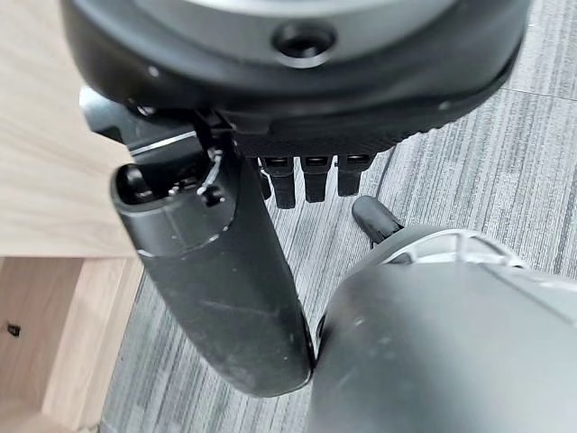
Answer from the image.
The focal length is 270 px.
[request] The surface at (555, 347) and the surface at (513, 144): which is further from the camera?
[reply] the surface at (513, 144)
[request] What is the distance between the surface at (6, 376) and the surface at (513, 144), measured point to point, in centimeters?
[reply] 122.6 centimetres
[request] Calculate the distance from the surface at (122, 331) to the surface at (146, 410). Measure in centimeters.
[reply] 18.8 centimetres
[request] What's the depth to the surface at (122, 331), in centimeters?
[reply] 63.6 centimetres
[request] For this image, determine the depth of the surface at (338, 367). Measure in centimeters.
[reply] 9.9 centimetres
